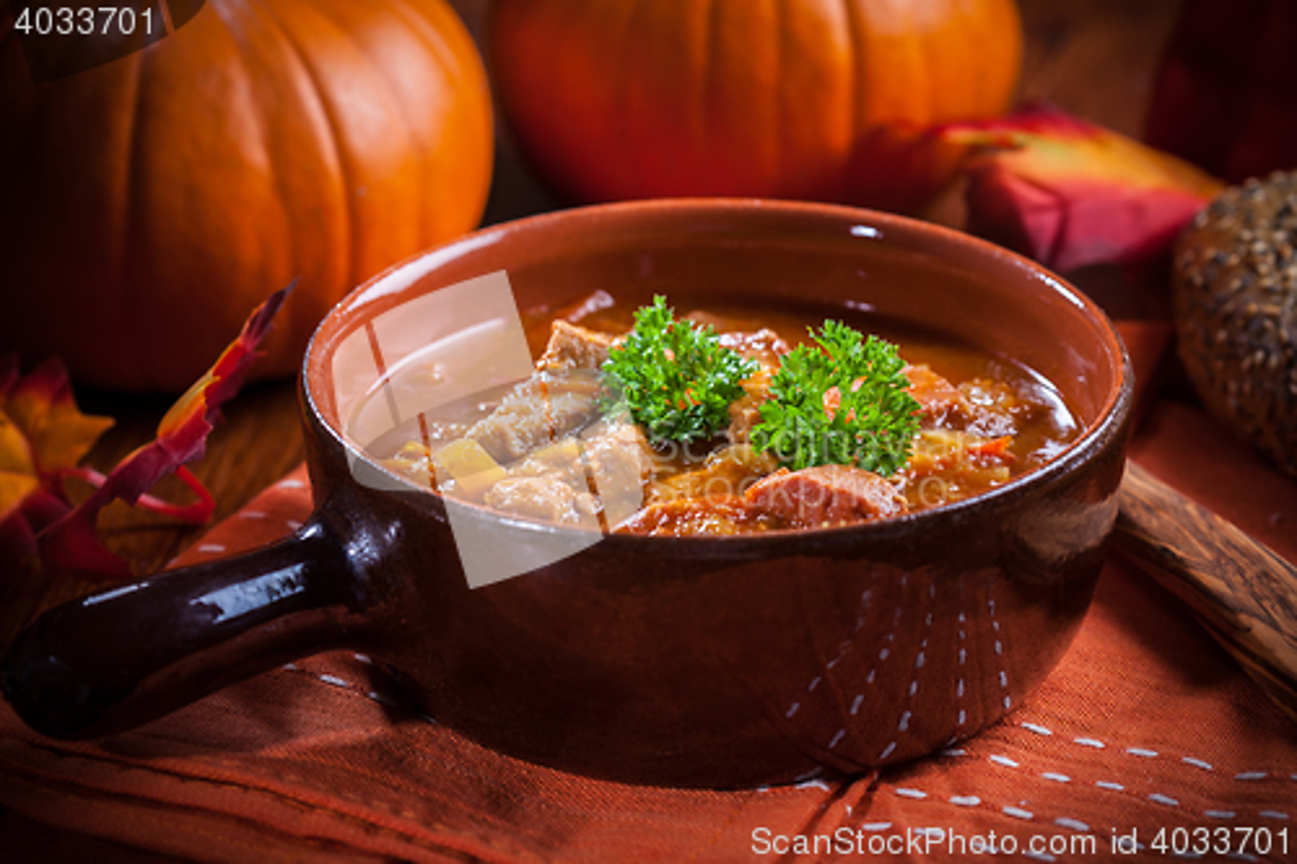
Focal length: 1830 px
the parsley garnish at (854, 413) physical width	2.9 cm
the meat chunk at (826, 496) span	2.8 cm
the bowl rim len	13.9 cm
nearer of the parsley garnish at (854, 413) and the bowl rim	the bowl rim
